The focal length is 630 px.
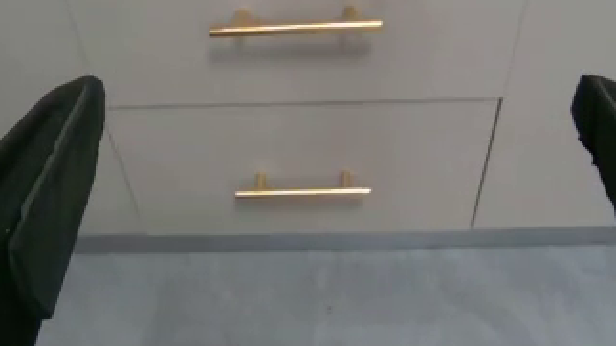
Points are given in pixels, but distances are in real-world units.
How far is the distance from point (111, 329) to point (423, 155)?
0.43 m

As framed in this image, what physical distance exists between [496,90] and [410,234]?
26.6 cm

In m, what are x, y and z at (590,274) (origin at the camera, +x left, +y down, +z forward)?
(-0.355, 0.126, 0.808)

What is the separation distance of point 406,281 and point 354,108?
0.27 metres

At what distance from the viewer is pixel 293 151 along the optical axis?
70.6 centimetres

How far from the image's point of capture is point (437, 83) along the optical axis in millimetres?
631

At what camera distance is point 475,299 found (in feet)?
2.60

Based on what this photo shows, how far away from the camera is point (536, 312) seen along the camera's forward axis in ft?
2.56

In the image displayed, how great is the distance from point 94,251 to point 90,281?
4.6 cm

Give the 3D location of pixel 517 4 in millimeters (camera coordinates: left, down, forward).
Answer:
(-190, -153, 558)

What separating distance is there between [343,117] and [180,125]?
17.5 cm

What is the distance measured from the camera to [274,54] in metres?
0.60

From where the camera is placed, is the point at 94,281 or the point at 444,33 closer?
the point at 444,33

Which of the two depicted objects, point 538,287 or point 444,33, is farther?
point 538,287

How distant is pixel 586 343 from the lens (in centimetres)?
75.4

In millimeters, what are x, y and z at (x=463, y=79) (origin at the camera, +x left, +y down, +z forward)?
(-157, -95, 627)

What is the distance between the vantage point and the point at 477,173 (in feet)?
2.43

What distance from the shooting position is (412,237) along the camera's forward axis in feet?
2.77

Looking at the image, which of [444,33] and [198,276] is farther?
[198,276]

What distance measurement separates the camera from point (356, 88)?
0.64 m

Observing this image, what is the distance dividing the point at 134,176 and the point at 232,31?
0.26 meters
